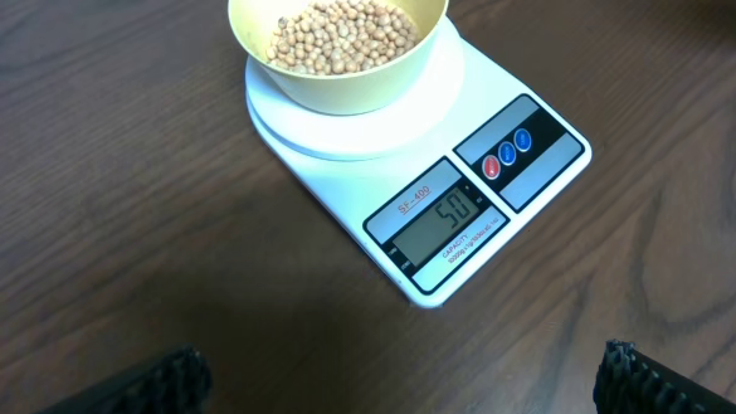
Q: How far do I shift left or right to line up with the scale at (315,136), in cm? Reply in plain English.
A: The left/right gap between the gripper fingers and the scale at (315,136) measures 5.2 cm to the left.
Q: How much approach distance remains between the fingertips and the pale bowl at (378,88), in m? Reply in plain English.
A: Looking down the gripper's axis, the fingertips are behind the pale bowl at (378,88) by 0.153 m.
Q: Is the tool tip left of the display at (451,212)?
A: yes
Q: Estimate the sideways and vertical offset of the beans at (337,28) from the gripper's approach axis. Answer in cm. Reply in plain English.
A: Aligning the claw with the beans at (337,28) in the tool frame takes 4.2 cm to the left and 7.2 cm up.
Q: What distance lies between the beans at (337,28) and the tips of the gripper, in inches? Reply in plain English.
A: From the fingertips, the distance to the beans at (337,28) comes to 9.1 in.
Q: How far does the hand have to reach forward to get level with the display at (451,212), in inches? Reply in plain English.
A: In the gripper's forward direction, the gap from the tips to the display at (451,212) measures 5.7 in.
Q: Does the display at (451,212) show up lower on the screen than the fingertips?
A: No.
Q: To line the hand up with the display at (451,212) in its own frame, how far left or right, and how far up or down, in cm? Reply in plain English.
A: The alignment correction needed for the display at (451,212) in the gripper frame is 2.7 cm to the right and 2.3 cm down.
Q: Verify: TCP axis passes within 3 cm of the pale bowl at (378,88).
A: no
